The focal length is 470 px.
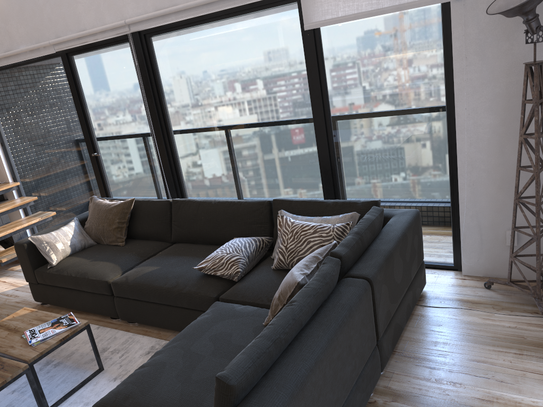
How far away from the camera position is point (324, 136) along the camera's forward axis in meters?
3.52

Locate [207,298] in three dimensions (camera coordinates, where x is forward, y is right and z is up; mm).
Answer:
(2882, -392, -536)

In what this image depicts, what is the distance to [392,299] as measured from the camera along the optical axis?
252cm

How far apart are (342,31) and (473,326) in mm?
2077

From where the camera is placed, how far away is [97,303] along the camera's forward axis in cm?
350

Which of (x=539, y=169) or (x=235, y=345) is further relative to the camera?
(x=539, y=169)

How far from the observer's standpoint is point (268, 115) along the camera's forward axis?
12.2ft

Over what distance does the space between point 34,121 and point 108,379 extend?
354cm

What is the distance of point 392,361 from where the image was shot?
8.35ft

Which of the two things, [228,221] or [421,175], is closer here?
[421,175]

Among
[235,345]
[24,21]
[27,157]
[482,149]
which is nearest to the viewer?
[235,345]

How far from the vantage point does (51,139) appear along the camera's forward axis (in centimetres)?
517

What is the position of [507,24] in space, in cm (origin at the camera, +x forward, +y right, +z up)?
(266, 134, 106)

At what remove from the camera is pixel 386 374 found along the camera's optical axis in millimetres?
2449

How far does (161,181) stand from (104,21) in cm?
150

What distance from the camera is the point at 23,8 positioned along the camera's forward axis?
458 centimetres

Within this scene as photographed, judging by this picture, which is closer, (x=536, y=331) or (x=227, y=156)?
(x=536, y=331)

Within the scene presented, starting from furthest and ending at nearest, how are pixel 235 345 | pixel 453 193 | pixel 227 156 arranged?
pixel 227 156 > pixel 453 193 > pixel 235 345

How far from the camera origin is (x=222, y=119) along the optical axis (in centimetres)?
396

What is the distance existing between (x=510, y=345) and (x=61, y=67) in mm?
4563

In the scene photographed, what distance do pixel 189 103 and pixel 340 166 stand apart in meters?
1.46

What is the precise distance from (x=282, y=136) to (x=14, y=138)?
11.8 ft

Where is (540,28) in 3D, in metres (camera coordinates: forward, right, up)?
(2.37, 1.35, 0.92)
